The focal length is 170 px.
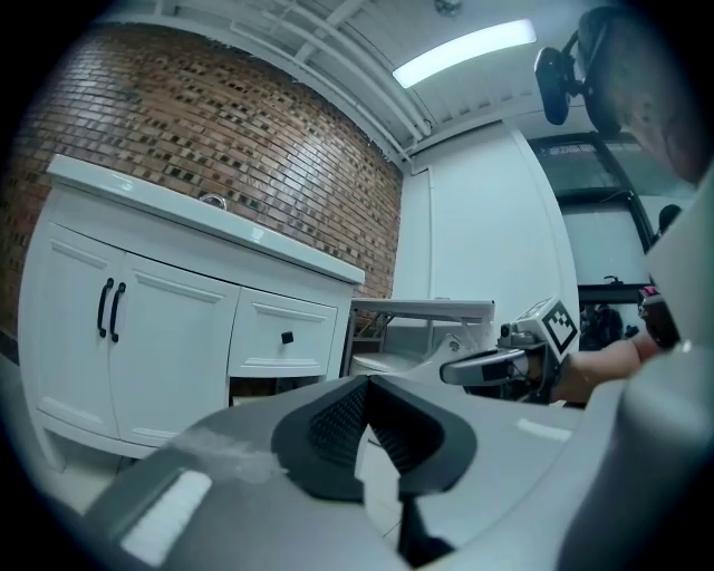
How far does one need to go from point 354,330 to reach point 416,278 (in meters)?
0.674

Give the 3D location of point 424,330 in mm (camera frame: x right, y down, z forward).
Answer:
(461, 305, 1144)

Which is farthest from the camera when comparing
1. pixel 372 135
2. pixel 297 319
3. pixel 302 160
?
pixel 372 135

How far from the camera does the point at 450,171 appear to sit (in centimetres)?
129.4

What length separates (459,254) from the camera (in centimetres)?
112.2

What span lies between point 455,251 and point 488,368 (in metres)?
1.196

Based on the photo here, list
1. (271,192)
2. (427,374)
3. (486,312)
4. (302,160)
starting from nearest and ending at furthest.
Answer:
(486,312) → (427,374) → (271,192) → (302,160)

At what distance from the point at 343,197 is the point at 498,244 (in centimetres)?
113.9

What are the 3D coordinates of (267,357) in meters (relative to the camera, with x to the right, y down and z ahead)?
(-0.241, 0.180, 0.388)

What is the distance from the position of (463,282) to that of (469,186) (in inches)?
33.46

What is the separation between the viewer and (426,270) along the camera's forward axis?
4.196ft

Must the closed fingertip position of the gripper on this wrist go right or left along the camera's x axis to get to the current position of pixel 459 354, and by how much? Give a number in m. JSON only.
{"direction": "right", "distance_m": 0.414}

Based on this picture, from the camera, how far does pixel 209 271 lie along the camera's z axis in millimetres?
305

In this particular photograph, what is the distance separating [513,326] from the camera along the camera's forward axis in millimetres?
191

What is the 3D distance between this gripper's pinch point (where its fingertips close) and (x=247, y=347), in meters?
0.388

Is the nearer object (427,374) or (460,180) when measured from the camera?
(427,374)

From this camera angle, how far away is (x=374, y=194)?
1356 millimetres

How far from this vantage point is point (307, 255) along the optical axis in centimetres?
43.9

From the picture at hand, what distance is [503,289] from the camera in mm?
874

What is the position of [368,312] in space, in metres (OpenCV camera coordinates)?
(0.059, 0.170, 1.148)

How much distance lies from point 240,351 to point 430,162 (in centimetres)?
213.9

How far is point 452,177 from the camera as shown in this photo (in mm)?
1268

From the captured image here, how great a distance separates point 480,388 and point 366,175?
158.5 cm

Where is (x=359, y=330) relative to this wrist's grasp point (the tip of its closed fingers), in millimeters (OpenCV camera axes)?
(-10, 224, 969)

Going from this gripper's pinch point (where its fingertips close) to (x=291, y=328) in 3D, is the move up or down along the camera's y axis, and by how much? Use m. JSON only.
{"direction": "down", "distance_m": 0.057}

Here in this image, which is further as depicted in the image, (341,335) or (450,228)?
(450,228)

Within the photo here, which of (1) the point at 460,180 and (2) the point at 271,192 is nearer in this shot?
(2) the point at 271,192
